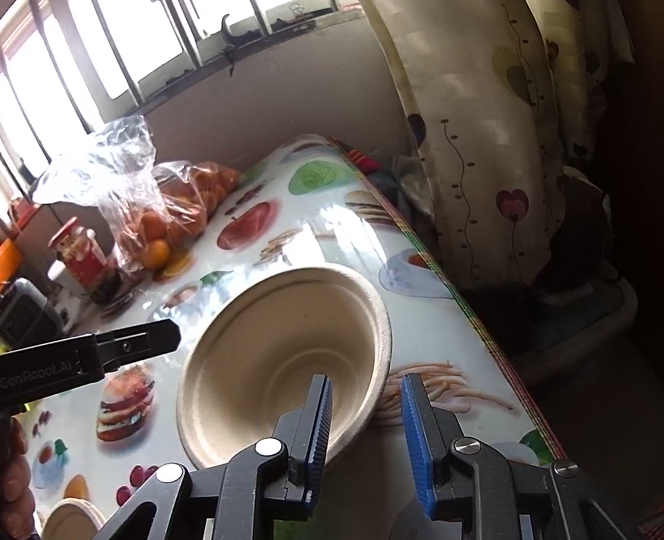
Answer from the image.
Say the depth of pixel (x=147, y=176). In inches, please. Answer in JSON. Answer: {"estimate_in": 16.6}
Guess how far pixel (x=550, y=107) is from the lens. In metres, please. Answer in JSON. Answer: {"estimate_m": 0.314}
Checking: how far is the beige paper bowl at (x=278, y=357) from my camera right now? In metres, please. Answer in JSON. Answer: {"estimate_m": 0.206}
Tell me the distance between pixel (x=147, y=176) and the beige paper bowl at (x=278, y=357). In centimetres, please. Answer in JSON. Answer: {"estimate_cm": 37.7}
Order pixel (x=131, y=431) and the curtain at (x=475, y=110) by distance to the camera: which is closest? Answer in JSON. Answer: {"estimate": "pixel (x=131, y=431)"}
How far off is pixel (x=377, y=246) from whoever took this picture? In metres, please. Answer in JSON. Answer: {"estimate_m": 0.262}
